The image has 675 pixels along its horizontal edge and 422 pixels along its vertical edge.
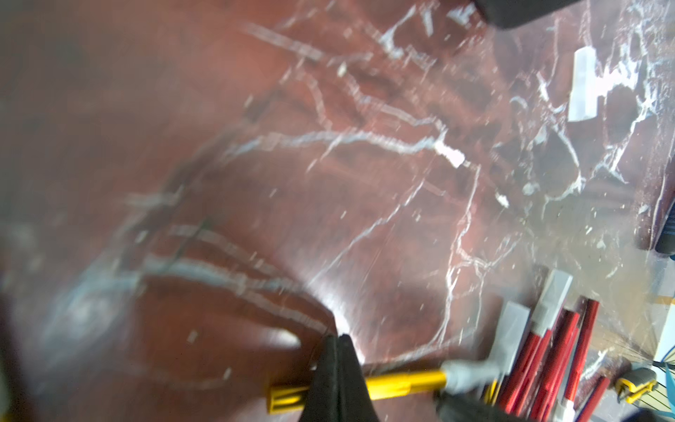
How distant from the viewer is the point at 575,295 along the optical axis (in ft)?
0.705

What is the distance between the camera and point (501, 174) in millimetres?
134

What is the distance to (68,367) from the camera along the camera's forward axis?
60 mm

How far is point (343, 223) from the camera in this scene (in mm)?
91

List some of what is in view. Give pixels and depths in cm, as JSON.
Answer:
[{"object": "cap", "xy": [470, 372], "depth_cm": 13.9}]

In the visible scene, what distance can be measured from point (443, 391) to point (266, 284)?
11.9 cm

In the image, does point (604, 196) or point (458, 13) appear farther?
point (604, 196)

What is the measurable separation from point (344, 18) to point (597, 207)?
0.267 meters

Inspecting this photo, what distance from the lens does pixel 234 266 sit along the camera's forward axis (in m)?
0.075

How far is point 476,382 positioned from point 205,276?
16.2 centimetres

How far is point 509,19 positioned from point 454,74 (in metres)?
0.029

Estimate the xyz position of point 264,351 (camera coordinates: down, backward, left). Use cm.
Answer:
(4.7, -8.4, 2.6)

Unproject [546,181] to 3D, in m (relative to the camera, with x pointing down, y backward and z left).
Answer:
(-0.018, -0.160, -0.143)

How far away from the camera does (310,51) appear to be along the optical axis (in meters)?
0.076

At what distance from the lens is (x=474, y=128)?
118 millimetres

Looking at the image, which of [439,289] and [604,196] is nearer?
[439,289]

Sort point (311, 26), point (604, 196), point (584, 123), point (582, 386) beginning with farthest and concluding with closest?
point (582, 386) > point (604, 196) > point (584, 123) > point (311, 26)

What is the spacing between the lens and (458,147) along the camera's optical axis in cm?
11.5
